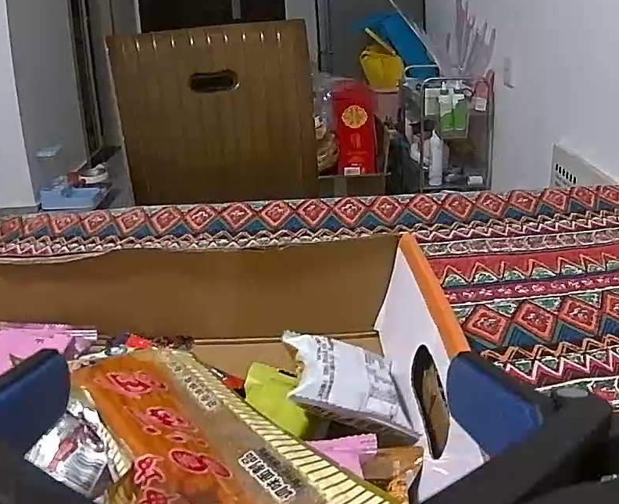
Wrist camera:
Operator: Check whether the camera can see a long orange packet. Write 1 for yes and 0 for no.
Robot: 1
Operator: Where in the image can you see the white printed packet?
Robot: (352, 381)
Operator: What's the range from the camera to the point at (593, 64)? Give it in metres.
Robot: 1.162 meters
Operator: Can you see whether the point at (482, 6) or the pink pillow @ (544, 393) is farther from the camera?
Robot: The camera can't see the pink pillow from here.
